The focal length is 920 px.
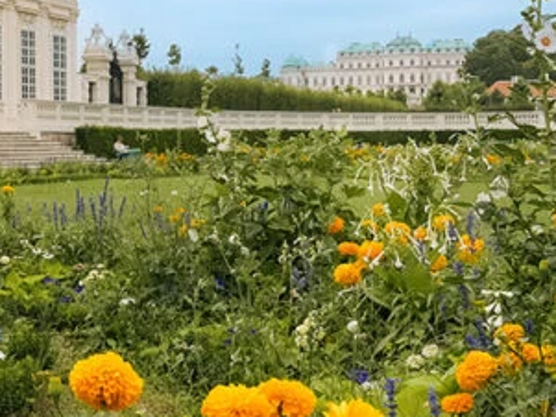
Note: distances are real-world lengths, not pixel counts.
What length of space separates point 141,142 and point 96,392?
23.1 metres

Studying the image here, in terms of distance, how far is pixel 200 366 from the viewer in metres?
4.28

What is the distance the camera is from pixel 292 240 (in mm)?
5233

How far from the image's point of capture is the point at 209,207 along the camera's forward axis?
547 centimetres

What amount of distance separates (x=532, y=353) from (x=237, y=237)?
252cm

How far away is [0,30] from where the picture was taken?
29.2 m

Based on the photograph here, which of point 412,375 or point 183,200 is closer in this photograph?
point 412,375

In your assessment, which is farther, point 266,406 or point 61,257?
point 61,257

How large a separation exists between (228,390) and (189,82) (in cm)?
4346

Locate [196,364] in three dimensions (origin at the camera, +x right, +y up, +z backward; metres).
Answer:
(-0.38, -0.72, -4.30)

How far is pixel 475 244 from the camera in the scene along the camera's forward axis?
457 cm

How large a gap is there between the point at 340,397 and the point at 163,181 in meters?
10.3

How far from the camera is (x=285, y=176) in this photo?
5.28 metres

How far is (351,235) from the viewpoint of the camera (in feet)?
17.0

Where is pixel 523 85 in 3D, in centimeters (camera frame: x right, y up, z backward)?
(110, 56, -427)

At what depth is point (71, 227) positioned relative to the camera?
6544mm

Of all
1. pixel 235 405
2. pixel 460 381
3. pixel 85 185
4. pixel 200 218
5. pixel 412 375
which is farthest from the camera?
pixel 85 185

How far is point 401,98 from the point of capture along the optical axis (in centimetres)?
7891

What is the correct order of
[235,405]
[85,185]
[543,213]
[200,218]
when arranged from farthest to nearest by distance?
[85,185]
[200,218]
[543,213]
[235,405]

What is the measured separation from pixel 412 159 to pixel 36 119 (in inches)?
932

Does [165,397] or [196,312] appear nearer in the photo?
[165,397]

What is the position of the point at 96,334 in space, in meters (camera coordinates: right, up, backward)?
(-0.98, -0.68, -4.94)

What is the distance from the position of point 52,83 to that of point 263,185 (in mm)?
28233
